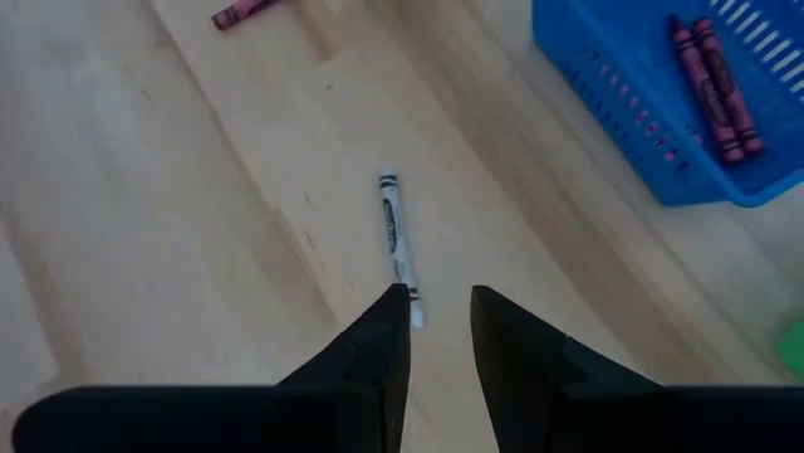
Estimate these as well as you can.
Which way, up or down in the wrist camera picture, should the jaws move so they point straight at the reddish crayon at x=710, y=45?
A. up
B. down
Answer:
A. up
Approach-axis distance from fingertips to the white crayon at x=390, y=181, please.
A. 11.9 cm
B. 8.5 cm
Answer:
A. 11.9 cm
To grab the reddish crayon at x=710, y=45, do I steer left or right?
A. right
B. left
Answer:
A. right
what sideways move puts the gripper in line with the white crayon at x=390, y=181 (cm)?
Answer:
1.9 cm left
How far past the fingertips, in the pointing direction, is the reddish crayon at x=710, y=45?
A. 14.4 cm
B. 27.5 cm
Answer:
A. 14.4 cm
